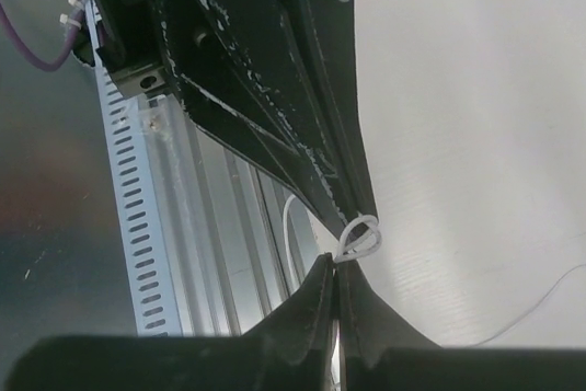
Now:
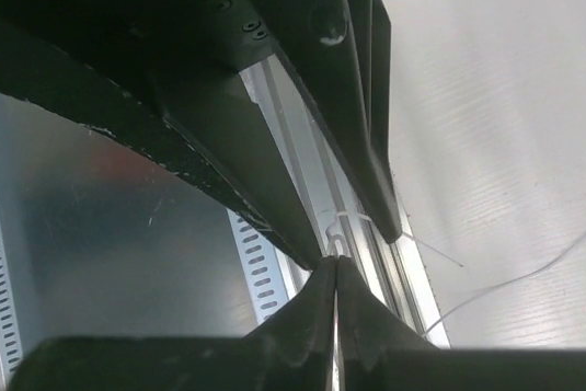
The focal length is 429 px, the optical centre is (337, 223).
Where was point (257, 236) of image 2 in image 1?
[159, 296]
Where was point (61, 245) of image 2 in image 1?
out of view
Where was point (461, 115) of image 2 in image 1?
[385, 182]
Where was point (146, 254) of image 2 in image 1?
[15, 315]
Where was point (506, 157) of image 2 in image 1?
[427, 225]
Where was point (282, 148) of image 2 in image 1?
[197, 202]
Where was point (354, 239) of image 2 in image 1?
[269, 303]
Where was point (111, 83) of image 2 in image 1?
moved
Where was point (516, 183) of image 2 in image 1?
[437, 251]
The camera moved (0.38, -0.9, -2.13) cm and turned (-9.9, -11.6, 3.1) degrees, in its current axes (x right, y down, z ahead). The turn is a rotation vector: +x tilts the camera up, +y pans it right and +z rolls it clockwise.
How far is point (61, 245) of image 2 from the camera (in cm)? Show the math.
Match in image 1: out of view, so can't triangulate
Estimated depth ≈ 50.0 cm
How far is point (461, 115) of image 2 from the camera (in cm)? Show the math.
Match in image 1: (385, 182)
Lens distortion: small
With the camera's turn undone = (385, 182) rotated by (9.9, 11.6, -3.1) degrees = (475, 96)
Parallax in y = 96 − 115 = -19 px
Pixels from centre = 96 − 223 = -127 px
Depth = (focal length × move down − pixels from centre × move ahead) ÷ parallax = (429 × (-0.9) − (-127) × (-2.13)) ÷ (-19) = (-386.1 − 270.51) ÷ (-19) = -656.61 ÷ (-19) = 34.6 cm
